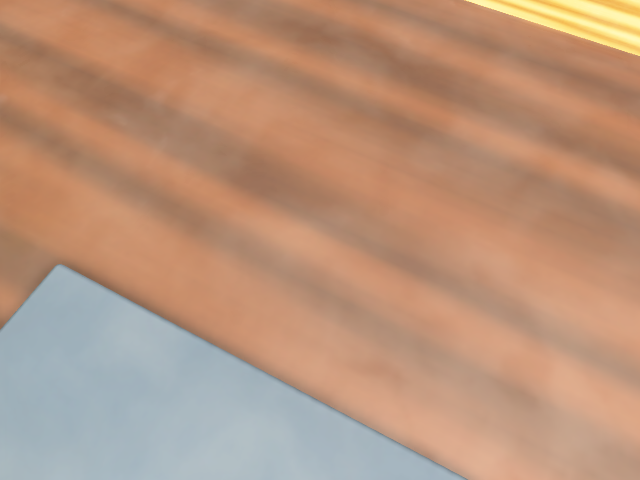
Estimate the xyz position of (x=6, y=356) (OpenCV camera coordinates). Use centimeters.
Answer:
(-11.3, 4.2, 19.9)

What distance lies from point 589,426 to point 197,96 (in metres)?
0.219

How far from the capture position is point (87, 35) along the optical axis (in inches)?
11.49

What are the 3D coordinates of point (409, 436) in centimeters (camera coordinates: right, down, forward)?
(3.1, 6.8, 19.0)

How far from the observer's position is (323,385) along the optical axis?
0.653 feet

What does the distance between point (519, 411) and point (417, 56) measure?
0.591 ft

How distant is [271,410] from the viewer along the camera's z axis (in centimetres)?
19.0

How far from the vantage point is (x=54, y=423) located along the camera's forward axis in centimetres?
18.7

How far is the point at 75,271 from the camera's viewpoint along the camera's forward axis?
217mm

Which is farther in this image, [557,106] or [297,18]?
[297,18]

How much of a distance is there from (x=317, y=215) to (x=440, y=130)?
0.075 meters

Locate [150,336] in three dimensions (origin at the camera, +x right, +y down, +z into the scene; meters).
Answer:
(-0.062, 0.035, 0.203)

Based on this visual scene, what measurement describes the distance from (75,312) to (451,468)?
0.479 feet

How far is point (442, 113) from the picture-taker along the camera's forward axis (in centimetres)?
26.5

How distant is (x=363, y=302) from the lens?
215 mm

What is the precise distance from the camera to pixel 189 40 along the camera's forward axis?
0.290 metres

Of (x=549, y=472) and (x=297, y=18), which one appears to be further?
(x=297, y=18)

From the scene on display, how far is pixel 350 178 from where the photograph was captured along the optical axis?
0.805 ft

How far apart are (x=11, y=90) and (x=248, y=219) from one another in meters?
0.142

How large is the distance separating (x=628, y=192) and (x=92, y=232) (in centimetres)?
23.1

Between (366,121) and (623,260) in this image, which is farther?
(366,121)

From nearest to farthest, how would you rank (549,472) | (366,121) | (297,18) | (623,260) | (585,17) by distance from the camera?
1. (549,472)
2. (623,260)
3. (366,121)
4. (297,18)
5. (585,17)

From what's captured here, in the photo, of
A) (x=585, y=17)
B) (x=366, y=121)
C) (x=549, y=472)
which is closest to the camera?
(x=549, y=472)
